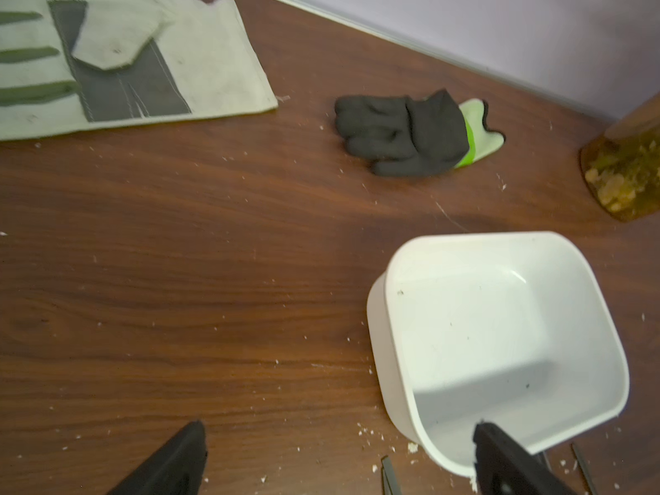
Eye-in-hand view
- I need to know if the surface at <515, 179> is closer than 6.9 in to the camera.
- Nope.
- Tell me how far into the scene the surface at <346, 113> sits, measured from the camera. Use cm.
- 31.5 cm.
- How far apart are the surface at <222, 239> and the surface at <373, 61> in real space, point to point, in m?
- 0.307 m.
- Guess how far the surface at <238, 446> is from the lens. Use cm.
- 19.6 cm.
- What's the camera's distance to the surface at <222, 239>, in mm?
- 246 mm.
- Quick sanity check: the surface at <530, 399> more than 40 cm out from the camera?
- Nope.
